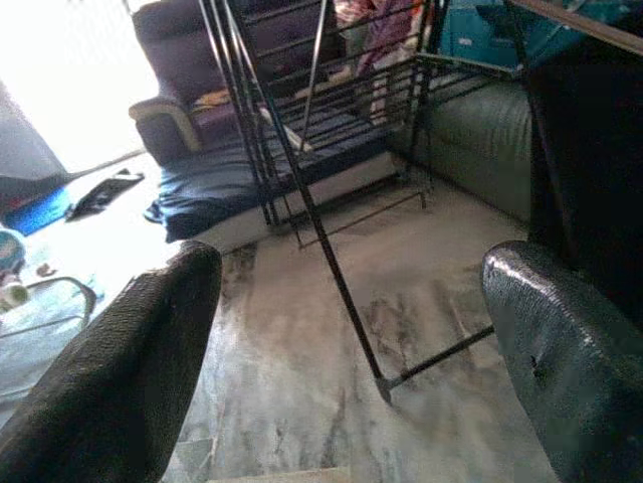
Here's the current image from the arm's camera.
Does the spot at (261,322) or the spot at (367,362) sit farther from the camera?
the spot at (261,322)
I'm checking: the spot at (411,356) further than 59 inches from the camera? Reply YES or NO.
NO
is the spot at (468,436) behind the spot at (433,276) depth-wise
Reply YES or NO.
NO
